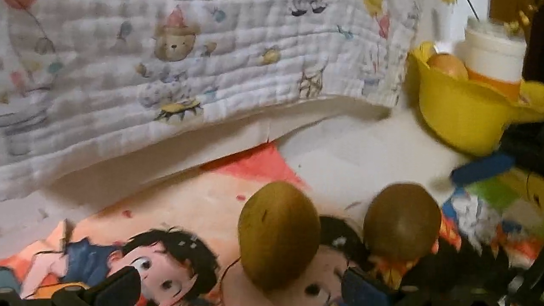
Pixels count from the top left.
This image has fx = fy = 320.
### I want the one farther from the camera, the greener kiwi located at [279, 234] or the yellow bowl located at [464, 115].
the yellow bowl

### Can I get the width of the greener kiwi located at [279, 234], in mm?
60 millimeters

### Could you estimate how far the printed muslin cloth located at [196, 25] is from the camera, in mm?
176 millimeters

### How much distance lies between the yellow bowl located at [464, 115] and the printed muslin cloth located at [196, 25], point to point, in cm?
28.7 centimeters

